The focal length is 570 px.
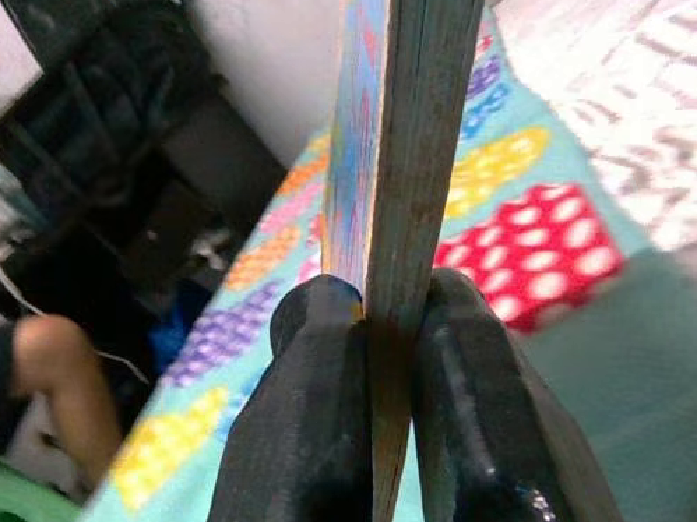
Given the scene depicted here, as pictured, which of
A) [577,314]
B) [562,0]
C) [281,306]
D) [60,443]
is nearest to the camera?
[281,306]

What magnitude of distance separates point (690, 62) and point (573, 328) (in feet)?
0.897

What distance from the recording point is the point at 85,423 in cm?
102.4

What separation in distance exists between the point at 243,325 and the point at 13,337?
581 mm

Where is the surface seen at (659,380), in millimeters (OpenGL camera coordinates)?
(118, -45, -215)

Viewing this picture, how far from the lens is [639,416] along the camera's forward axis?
8.14 inches

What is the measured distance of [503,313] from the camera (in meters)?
0.313

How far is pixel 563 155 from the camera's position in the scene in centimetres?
43.0

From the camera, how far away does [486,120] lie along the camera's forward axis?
24.53 inches

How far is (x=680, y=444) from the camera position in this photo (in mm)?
188

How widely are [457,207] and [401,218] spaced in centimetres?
41.0

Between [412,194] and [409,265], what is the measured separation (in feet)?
0.035

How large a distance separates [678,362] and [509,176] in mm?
268

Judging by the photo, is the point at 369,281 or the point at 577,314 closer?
the point at 369,281

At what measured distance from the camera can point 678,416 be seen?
197mm

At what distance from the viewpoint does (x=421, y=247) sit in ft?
0.260

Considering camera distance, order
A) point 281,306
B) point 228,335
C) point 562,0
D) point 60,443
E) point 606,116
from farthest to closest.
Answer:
point 60,443
point 562,0
point 228,335
point 606,116
point 281,306

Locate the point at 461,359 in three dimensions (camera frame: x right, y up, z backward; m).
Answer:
(0.014, -0.012, -0.069)

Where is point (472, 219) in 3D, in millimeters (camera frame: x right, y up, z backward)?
(96, 32, -439)

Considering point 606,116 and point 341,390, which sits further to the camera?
point 606,116

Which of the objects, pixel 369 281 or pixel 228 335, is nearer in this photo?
pixel 369 281

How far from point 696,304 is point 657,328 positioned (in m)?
0.018

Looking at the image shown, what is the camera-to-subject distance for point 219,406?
47.2 centimetres
